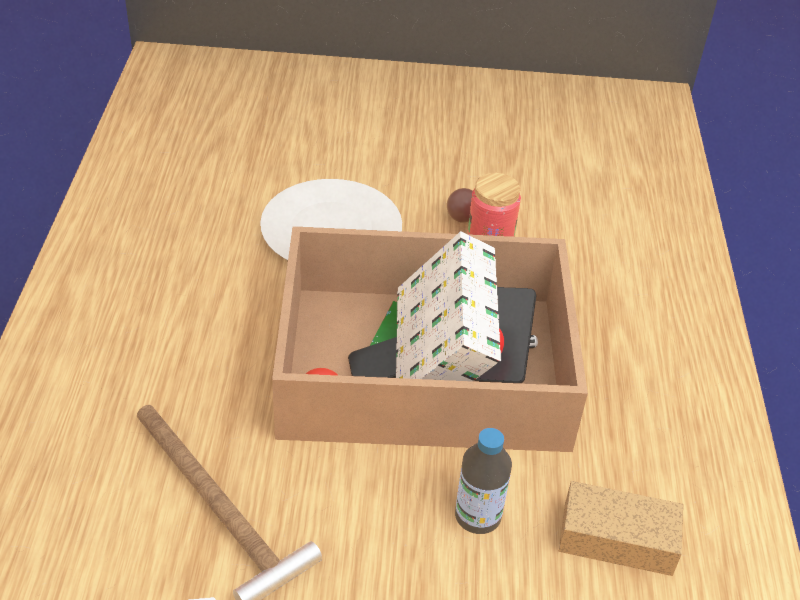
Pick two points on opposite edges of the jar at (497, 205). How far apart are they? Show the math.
True size ~ 7.3 cm
Opposite edges: (471, 202), (518, 208)
Size in pixels = sqrt((518 - 471)**2 + (208 - 202)**2) = 47 px
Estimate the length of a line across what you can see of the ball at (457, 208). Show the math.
True size ~ 5.3 cm
Opposite edges: (456, 220), (460, 188)
Size in pixels = sqrt((460 - 456)**2 + (220 - 188)**2) = 32 px
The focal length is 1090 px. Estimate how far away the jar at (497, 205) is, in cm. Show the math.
Distance from the camera = focal length * true size / size in pixels = 1090 * 7.3 / 47 = 169.3 cm
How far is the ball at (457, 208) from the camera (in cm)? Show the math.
Distance from the camera = focal length * true size / size in pixels = 1090 * 5.3 / 32 = 180.5 cm
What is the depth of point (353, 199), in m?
1.814
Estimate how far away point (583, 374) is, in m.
1.401
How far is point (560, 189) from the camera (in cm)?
187.4
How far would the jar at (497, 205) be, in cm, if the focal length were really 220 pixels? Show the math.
Distance from the camera = focal length * true size / size in pixels = 220 * 7.3 / 47 = 34.2 cm
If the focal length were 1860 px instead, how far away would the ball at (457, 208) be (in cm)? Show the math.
Distance from the camera = focal length * true size / size in pixels = 1860 * 5.3 / 32 = 308.1 cm
